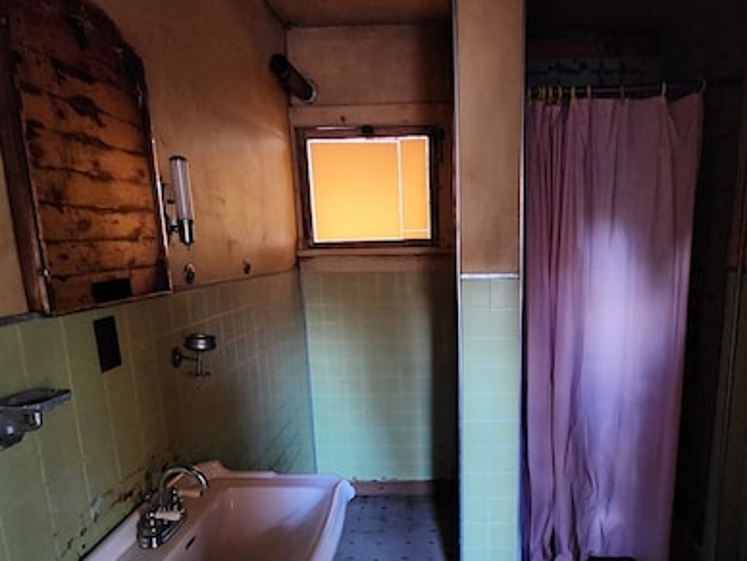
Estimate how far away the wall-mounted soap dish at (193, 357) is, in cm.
147.1
